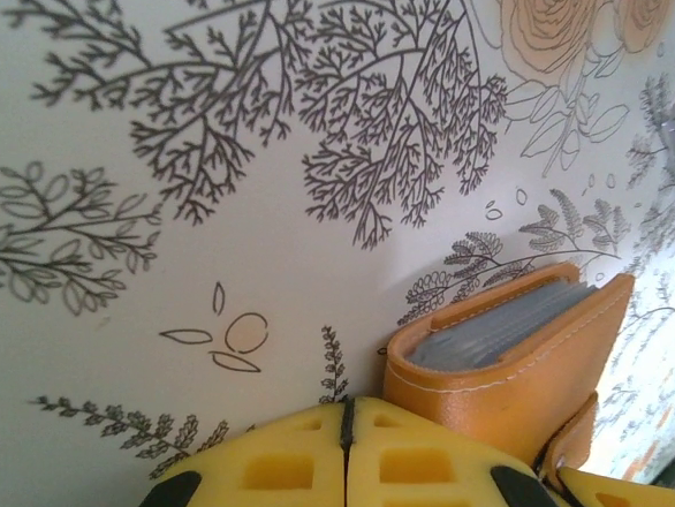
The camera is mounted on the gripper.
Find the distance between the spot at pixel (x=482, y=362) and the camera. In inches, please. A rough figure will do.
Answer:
3
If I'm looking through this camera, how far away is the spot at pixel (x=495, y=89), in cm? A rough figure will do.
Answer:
9
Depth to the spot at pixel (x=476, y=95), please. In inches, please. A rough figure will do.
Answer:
3
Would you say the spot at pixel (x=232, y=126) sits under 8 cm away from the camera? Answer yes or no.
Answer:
Yes.
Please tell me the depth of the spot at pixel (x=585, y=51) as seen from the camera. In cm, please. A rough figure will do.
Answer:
10
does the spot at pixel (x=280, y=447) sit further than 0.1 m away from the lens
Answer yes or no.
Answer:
No.
